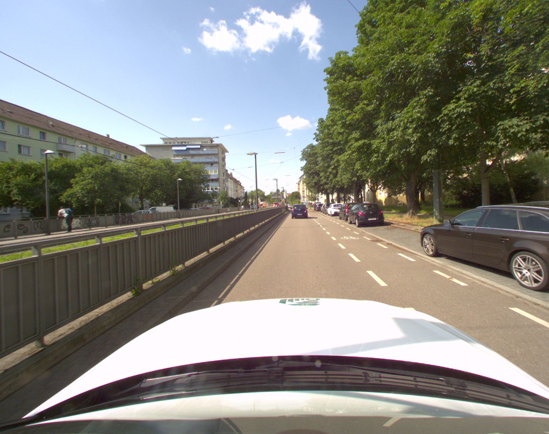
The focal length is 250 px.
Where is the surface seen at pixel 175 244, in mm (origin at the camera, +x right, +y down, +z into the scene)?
(-1872, 508, 5025)

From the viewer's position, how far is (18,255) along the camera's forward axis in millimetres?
9834

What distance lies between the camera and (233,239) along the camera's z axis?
9364 mm

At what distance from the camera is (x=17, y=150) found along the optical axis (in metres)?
38.4

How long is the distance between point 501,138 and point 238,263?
925 cm

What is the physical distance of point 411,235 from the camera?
34.4 ft

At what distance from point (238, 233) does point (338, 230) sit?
6530 millimetres

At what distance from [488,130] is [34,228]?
70.6 feet

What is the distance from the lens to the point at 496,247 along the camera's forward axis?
4.51 meters

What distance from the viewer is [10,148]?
37.5 m

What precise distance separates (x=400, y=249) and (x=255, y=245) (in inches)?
200

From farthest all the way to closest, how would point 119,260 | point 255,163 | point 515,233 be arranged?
1. point 255,163
2. point 515,233
3. point 119,260

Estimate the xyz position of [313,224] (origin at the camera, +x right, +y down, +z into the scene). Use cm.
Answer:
(287, 54, 1781)

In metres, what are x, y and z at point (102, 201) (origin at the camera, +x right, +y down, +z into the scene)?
(-18.19, -1.69, 28.44)

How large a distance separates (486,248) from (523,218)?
872mm

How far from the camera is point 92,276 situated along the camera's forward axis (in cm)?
313

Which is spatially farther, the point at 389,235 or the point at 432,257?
the point at 389,235

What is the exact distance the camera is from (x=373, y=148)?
1565cm

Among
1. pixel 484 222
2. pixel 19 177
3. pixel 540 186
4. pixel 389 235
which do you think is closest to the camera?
pixel 484 222

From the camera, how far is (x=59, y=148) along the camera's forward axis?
144 ft

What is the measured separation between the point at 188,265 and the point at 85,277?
258 cm

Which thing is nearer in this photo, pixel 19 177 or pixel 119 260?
pixel 119 260

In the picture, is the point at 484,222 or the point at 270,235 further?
the point at 270,235
